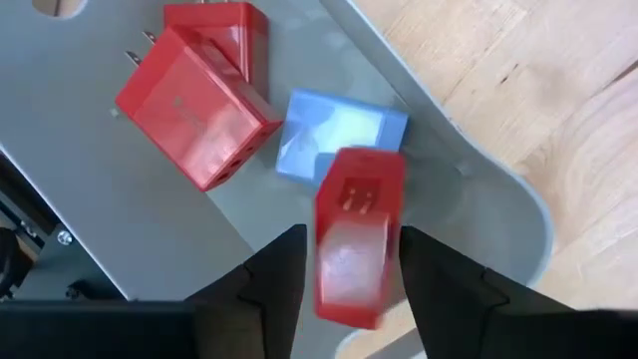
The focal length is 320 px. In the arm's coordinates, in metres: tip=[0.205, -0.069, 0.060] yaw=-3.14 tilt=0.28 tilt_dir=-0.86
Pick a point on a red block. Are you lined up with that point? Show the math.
Red block: at (357, 224)
Where the gripper would land: (351, 238)
Error right in the image ≈ 0.002 m
Error up in the image ≈ 0.008 m
Image right, in the arm's axes = (cos(yaw), sin(yaw)) = (cos(-3.14), sin(-3.14)) = (-1.000, -0.002)
Image up, in the arm's axes = (-sin(yaw), cos(yaw)) = (0.002, -1.000)
Move = error right * image right + error up * image up = 0.002 * (-1.000, -0.002) + 0.008 * (0.002, -1.000) = (-0.002, -0.008) m
New position = tip + move = (0.205, -0.069) + (-0.002, -0.008) = (0.203, -0.077) m
Length of the move = sqrt((-0.002)^2 + (-0.008)^2) = 0.008 m
Lined up (within 0.02 m)? 0.008 < 0.02, so yes
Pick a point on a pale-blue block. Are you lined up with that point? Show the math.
Pale-blue block: at (339, 130)
Where the gripper would land: (351, 238)
Error right in the image ≈ -0.011 m
Error up in the image ≈ 0.038 m
Image right, in the arm's axes = (cos(yaw), sin(yaw)) = (cos(-3.14), sin(-3.14)) = (-1.000, -0.002)
Image up, in the arm's axes = (-sin(yaw), cos(yaw)) = (0.002, -1.000)
Move = error right * image right + error up * image up = -0.011 * (-1.000, -0.002) + 0.038 * (0.002, -1.000) = (0.011, -0.038) m
New position = tip + move = (0.205, -0.069) + (0.011, -0.038) = (0.216, -0.107) m
Length of the move = sqrt(0.011^2 + (-0.038)^2) = 0.040 m
Lined up (within 0.02 m)? 0.040 >= 0.02, so no
